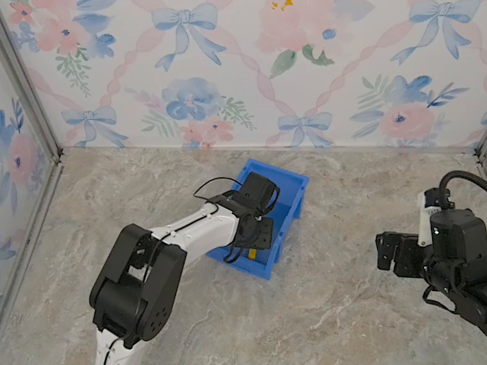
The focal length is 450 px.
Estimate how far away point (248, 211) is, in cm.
75.9
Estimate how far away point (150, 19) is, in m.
0.972
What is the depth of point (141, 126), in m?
1.204
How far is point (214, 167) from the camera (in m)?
1.191
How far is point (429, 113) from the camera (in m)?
1.167
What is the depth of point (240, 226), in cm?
75.4
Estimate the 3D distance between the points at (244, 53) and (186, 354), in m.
0.674
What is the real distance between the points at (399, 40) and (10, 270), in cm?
104.2
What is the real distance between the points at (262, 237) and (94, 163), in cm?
54.6
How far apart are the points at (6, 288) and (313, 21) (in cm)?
91.2
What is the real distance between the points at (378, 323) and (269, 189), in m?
0.363
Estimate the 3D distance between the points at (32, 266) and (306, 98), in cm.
76.3
